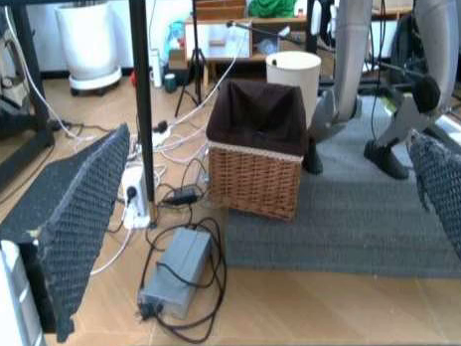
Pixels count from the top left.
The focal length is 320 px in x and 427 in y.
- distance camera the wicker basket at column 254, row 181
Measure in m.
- roughly 1.043 m
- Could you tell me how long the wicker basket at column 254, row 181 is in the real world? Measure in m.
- roughly 0.284 m
